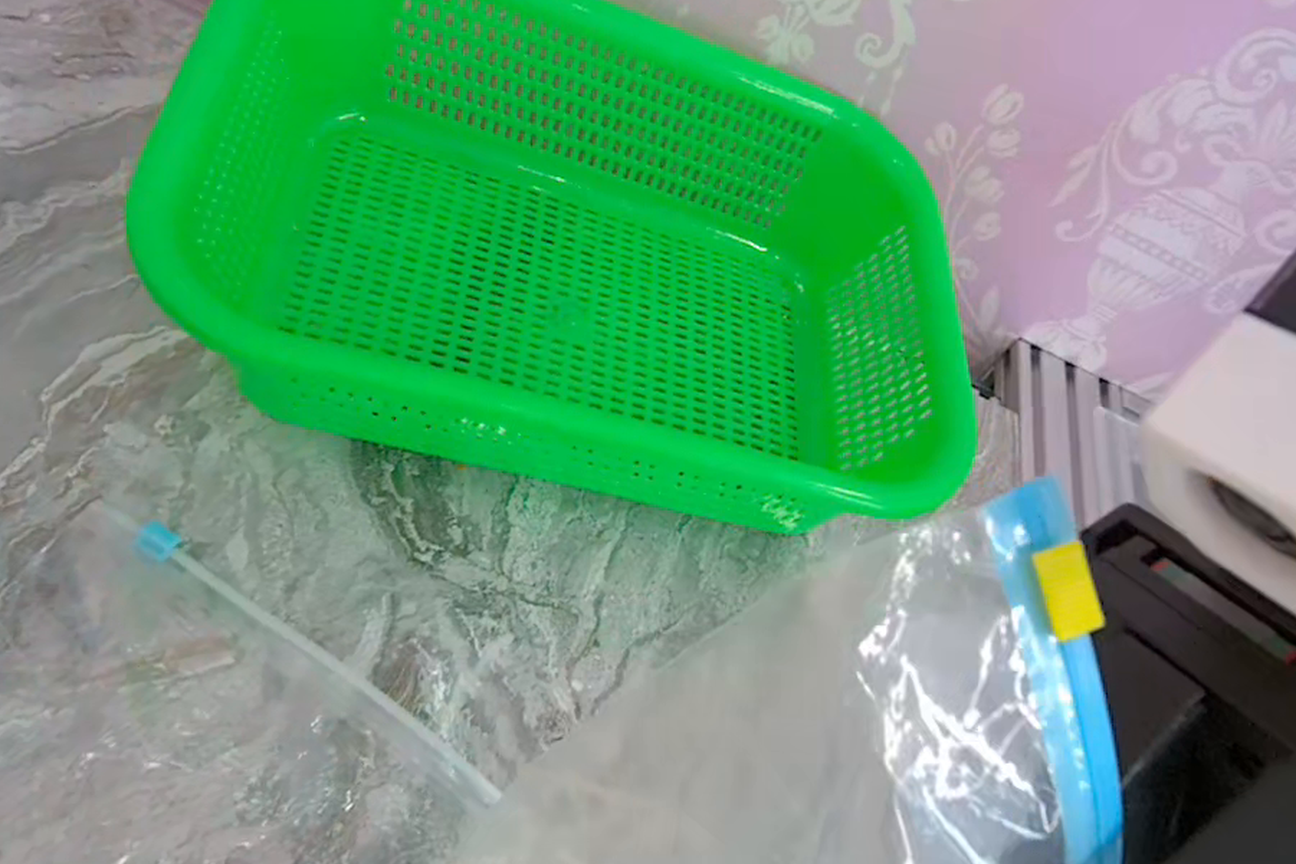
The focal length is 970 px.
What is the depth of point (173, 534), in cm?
39.5
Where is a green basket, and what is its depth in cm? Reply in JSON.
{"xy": [528, 239], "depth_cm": 54.9}
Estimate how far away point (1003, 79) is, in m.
0.558
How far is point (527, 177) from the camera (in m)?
0.569
